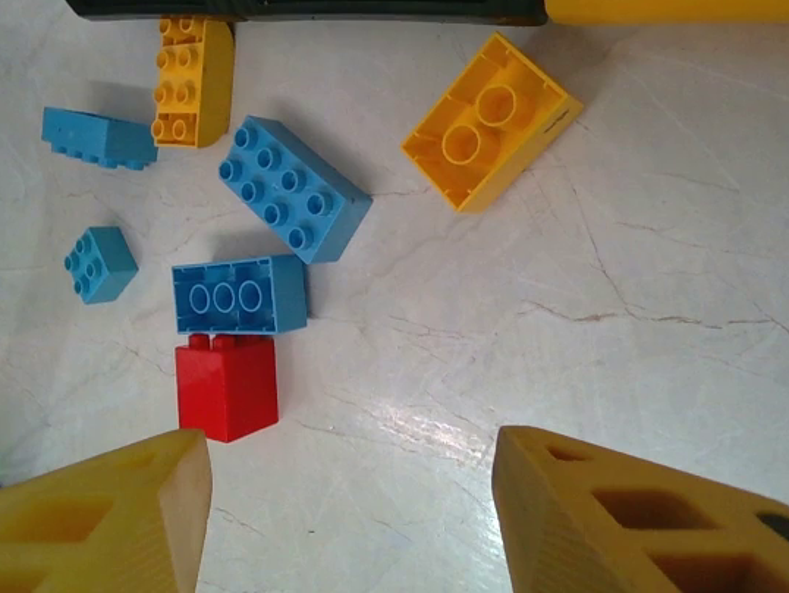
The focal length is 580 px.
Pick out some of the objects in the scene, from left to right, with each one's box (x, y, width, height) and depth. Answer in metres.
1. blue toy brick: [43, 107, 115, 63]; 0.285 m
2. blue toy brick: [65, 226, 73, 78]; 0.311 m
3. yellow toy brick: [153, 16, 82, 132]; 0.260 m
4. blue toy brick: [173, 255, 135, 80]; 0.237 m
5. red toy brick: [176, 335, 103, 108]; 0.240 m
6. blue toy brick: [219, 116, 154, 148]; 0.221 m
7. yellow toy brick: [402, 32, 180, 181]; 0.182 m

